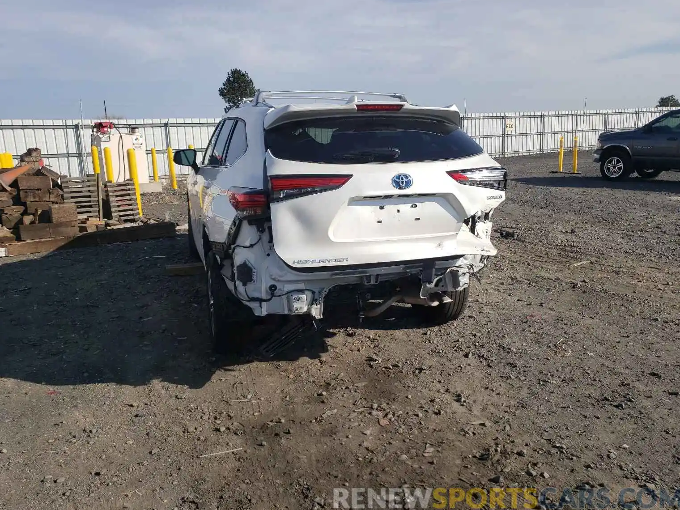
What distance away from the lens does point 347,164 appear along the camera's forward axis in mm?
3765

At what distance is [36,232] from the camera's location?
8832mm

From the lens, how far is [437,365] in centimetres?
447

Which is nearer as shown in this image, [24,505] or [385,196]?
[24,505]

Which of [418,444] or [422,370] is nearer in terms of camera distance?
[418,444]

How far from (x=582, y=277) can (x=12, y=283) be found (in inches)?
258

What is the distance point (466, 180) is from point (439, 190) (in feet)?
0.85

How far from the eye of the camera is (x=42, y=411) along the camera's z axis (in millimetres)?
3919

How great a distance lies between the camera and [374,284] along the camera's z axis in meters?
3.95

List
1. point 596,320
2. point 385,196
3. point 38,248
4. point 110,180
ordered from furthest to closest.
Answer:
point 110,180, point 38,248, point 596,320, point 385,196

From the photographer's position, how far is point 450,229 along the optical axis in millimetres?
4033

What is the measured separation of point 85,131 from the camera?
22.3m

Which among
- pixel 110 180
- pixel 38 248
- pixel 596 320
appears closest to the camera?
pixel 596 320

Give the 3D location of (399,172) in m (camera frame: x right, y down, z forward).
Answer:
(0.38, -0.53, 3.84)

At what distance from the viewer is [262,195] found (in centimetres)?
369

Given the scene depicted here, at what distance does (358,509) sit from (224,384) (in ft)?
5.67

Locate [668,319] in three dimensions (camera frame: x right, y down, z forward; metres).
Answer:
(2.90, 0.57, 5.27)

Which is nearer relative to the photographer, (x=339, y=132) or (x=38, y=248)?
(x=339, y=132)

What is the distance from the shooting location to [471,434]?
3.47m

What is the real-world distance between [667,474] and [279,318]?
2479 millimetres

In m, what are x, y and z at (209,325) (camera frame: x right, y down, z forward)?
(-1.13, 0.61, 5.15)

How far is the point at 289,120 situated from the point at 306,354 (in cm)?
185

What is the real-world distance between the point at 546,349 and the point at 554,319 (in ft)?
2.45
